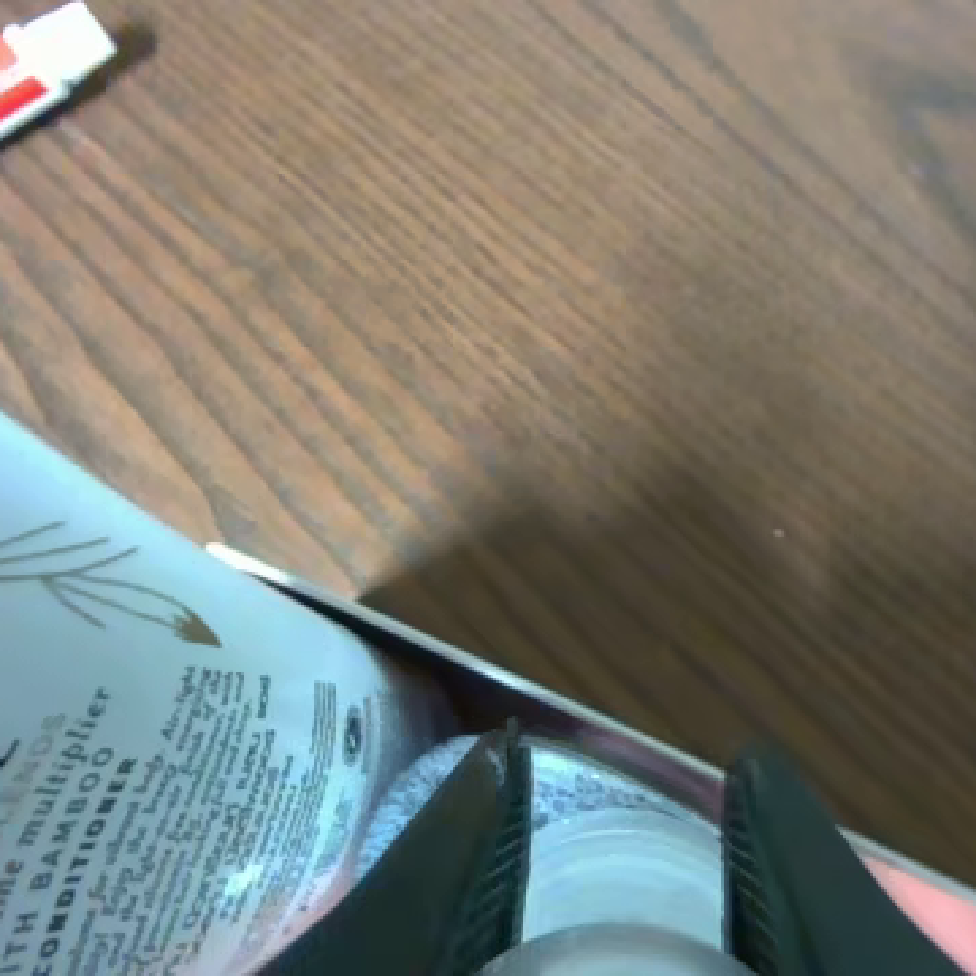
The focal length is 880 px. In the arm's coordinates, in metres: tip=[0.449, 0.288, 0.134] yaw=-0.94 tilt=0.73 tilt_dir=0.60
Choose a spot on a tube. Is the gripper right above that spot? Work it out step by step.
Tube: pixel (9, 79)
Spot straight below the gripper: (608, 776)
Error right in the picture ≈ -0.175 m
Error up in the picture ≈ 0.191 m
Picture right, in the arm's axes = (cos(yaw), sin(yaw)) = (cos(-0.94), sin(-0.94)) = (0.590, -0.808)
Picture up, in the arm's axes = (-sin(yaw), cos(yaw)) = (0.808, 0.590)
Move = error right · picture right + error up · picture up = -0.175 · (0.590, -0.808) + 0.191 · (0.808, 0.590) = (0.051, 0.254) m
New position = tip + move = (0.449, 0.288) + (0.051, 0.254) = (0.500, 0.542) m
Distance to move = √(0.051² + 0.254²) = 0.259 m
Lined up (within 0.02 m)? 0.259 ≥ 0.02, so no
